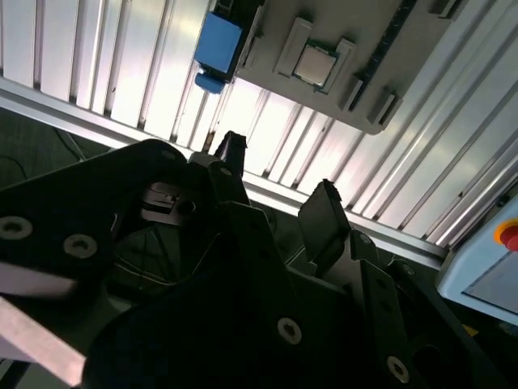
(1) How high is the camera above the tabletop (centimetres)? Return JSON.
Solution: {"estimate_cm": 35.8}
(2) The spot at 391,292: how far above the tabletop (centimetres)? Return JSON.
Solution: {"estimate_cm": 29.3}
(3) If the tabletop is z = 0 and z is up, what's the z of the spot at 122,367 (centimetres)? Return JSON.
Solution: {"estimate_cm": 32.9}
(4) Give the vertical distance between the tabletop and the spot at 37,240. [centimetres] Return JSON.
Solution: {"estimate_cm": 31.2}
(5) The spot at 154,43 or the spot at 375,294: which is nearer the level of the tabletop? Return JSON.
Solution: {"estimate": "spot at 154,43"}
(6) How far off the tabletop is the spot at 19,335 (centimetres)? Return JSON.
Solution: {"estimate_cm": 32.3}
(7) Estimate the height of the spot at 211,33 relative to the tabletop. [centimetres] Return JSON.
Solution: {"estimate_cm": 16.2}
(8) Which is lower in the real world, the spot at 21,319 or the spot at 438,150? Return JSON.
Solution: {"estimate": "spot at 438,150"}
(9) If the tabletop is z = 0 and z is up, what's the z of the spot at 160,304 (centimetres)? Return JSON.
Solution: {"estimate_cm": 31.5}
